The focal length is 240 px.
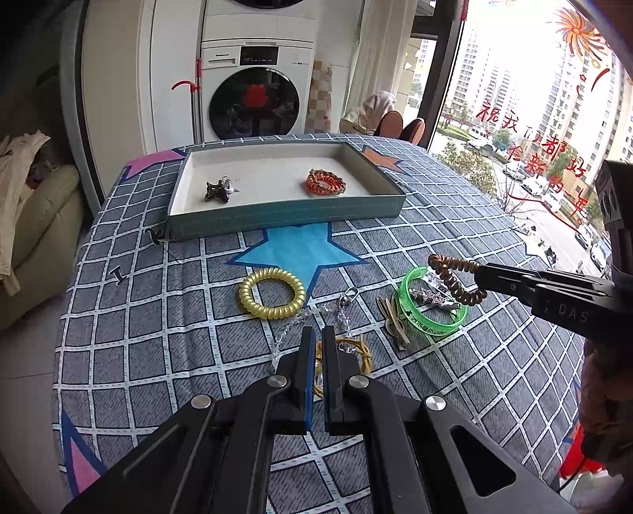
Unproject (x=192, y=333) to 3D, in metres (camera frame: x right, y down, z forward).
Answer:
(-0.101, 0.050, 0.172)

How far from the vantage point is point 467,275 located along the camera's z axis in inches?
10.32

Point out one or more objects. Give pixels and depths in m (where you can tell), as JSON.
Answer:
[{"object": "black clip", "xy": [218, 190], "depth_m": 0.282}, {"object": "clasp", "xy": [350, 297], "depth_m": 0.220}, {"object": "silver star clip", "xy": [431, 297], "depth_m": 0.224}, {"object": "yellow spiral hair tie", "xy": [272, 293]}, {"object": "washing machine", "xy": [255, 99], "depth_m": 1.017}, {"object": "orange braided bracelet", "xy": [325, 183]}]

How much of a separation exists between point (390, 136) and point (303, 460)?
43.25 inches

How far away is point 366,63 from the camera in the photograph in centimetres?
94.2

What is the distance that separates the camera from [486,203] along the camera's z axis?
43.5cm

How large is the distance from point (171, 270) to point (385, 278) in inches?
8.47

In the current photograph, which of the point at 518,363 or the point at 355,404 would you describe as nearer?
the point at 355,404

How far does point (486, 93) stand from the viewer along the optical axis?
2.263ft

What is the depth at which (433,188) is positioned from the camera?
422mm

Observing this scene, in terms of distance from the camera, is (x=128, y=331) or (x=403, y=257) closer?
(x=128, y=331)

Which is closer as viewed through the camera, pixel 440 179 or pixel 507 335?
pixel 507 335

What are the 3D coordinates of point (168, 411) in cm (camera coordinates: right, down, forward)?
(-10.7, 10.0, 12.8)

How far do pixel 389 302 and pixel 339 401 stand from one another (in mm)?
159

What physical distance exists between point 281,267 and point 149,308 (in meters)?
0.13

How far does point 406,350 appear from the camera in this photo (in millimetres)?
187

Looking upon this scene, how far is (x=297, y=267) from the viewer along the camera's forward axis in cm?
23.5

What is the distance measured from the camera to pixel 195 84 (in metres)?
0.70
